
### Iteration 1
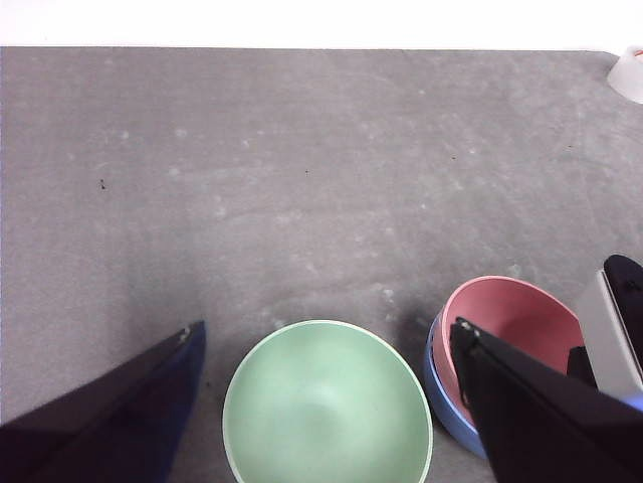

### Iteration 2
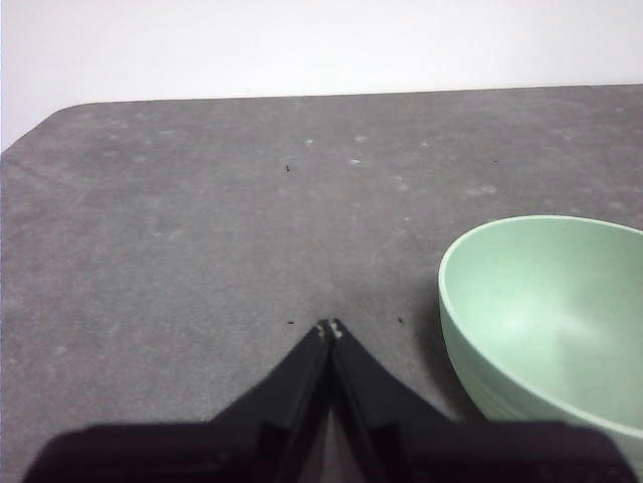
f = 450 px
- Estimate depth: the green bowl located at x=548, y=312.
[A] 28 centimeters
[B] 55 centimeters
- [A] 28 centimeters
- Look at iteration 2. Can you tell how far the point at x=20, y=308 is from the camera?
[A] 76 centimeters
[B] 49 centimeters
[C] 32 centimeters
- [C] 32 centimeters
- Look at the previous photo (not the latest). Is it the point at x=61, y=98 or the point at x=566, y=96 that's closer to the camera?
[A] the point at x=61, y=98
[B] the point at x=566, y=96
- [A] the point at x=61, y=98
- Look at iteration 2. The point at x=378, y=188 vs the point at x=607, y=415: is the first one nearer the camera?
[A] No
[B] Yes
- [A] No
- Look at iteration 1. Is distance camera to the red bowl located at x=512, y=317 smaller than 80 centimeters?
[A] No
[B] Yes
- [B] Yes
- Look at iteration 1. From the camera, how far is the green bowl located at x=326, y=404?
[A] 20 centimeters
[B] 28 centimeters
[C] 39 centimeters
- [C] 39 centimeters
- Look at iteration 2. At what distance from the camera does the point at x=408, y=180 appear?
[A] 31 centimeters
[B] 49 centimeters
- [B] 49 centimeters
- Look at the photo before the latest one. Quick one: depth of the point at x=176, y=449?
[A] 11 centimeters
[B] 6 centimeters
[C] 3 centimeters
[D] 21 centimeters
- [A] 11 centimeters
